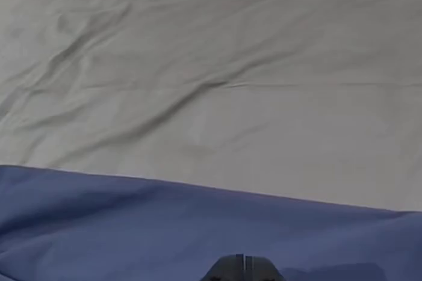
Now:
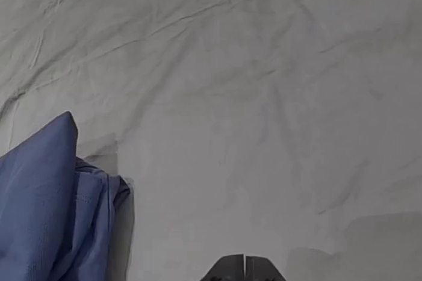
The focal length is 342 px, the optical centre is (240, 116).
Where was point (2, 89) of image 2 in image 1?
[182, 65]
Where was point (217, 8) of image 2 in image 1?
out of view
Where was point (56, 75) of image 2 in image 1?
[274, 82]
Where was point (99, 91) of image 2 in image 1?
[346, 129]
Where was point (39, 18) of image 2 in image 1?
out of view
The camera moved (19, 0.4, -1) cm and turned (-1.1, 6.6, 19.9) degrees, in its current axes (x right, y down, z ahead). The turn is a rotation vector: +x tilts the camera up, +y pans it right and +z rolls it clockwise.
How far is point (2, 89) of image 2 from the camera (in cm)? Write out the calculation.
Same point in image 1: (182, 65)
Lens distortion: too large to triangulate
Estimated depth: about 38.7 cm
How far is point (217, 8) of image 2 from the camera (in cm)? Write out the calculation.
Same point in image 1: out of view, so can't triangulate
Estimated depth: about 31.8 cm
